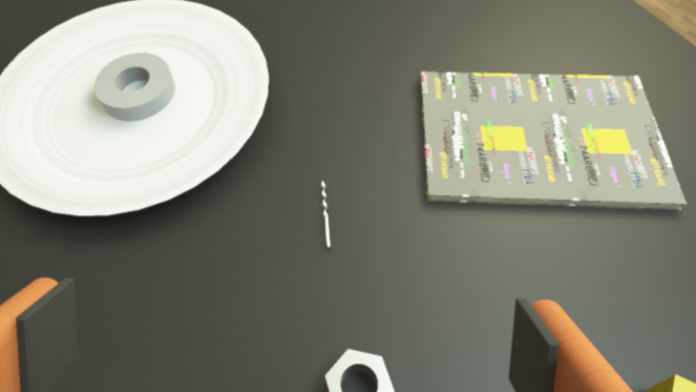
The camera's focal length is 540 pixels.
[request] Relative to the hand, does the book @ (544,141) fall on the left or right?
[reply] Compared with the jaws, the book @ (544,141) is off to the right.
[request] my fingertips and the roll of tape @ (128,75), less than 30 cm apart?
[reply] no
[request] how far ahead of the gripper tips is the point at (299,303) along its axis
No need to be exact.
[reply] Along the gripper's pointing direction, the point at (299,303) lies ahead of the fingertips by 10 in.
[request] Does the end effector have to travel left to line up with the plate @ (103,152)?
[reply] yes
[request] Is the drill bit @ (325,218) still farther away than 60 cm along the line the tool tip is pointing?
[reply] no
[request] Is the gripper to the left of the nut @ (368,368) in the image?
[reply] yes
